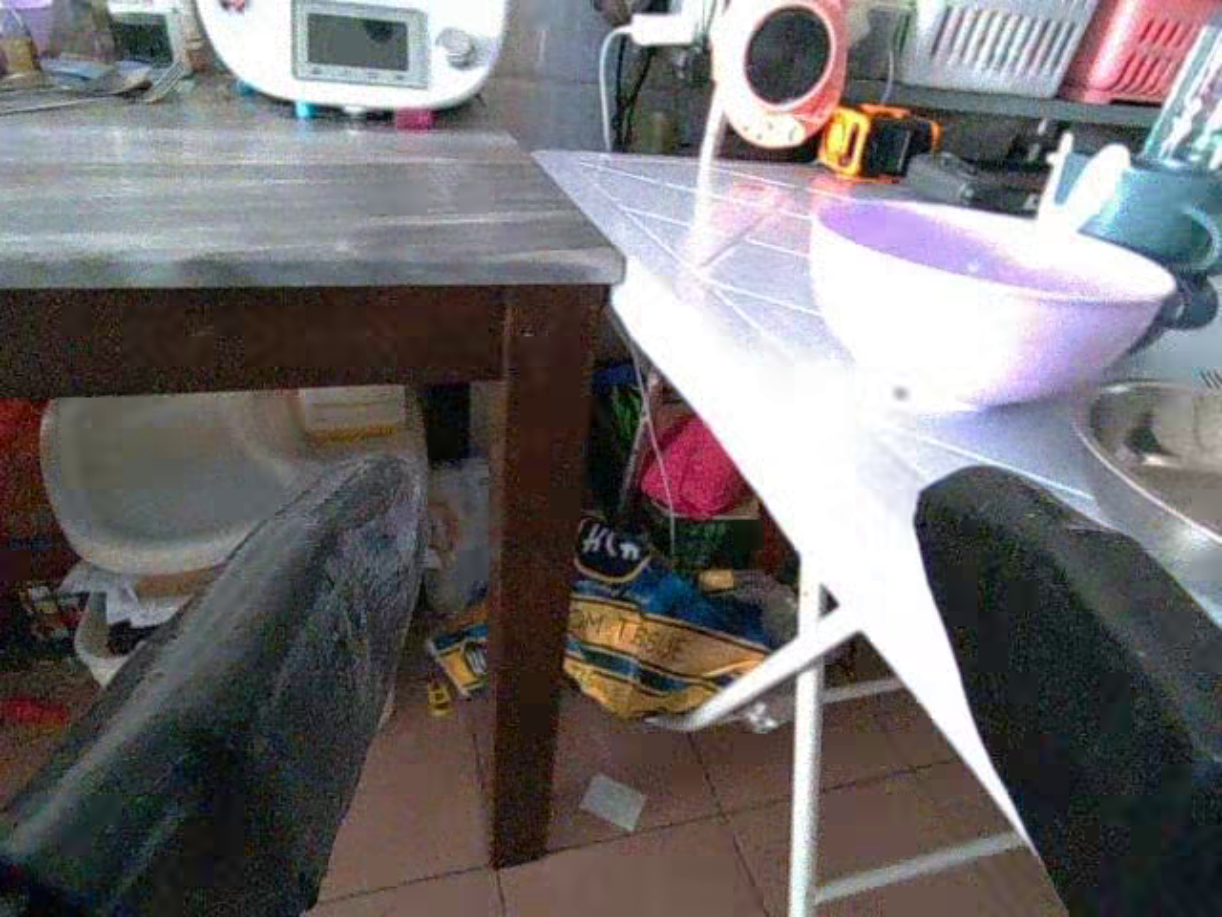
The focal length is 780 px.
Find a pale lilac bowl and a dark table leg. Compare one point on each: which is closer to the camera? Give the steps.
Pale lilac bowl: at (969, 306), depth ≈ 27.1 cm
Dark table leg: at (541, 411), depth ≈ 52.1 cm
Comparison: 27.1 < 52.1
Closer to the camera: pale lilac bowl
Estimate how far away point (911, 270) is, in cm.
27.6
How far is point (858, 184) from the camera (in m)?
0.744
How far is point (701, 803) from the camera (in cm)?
91.8
